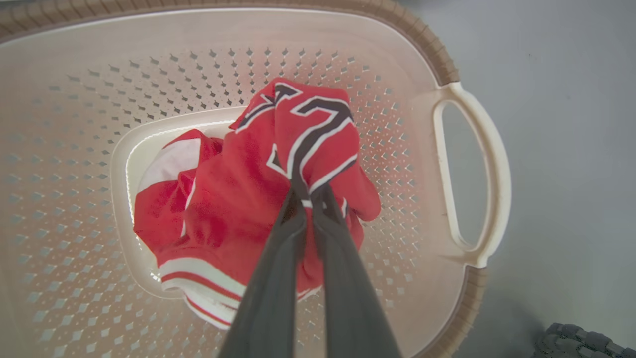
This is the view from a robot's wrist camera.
**Question:** Which one is deeper in the image, point (347, 18) or point (504, 277)? Tell me briefly.
**Answer:** Depth comparison of point (504, 277) and point (347, 18): the farther is point (504, 277).

**Question:** How far is point (445, 288) from me, looking through this camera (m)? Tell me briefly.
**Answer:** Point (445, 288) lies at roughly 0.170 m from the camera.

**Question:** From the camera's point of view, is point (263, 43) or point (577, 18) farther away? Tell me briefly.
**Answer:** Of point (577, 18) and point (263, 43), the more remote from the camera is point (577, 18).

**Question:** Camera distance of point (426, 83) (m)? Tell me briefly.
**Answer:** In camera coordinates, point (426, 83) has a depth of 0.171 m.

**Question:** What distance is point (406, 61) from the camera at (m)? Tell me briefly.
**Answer:** Along the camera's viewing axis, point (406, 61) is 0.172 m out.

**Question:** Give me the direct distance from point (445, 288) to point (406, 61). Use m. Tell me briefly.
**Answer:** As the crow flies, point (445, 288) to point (406, 61) is 0.163 m.

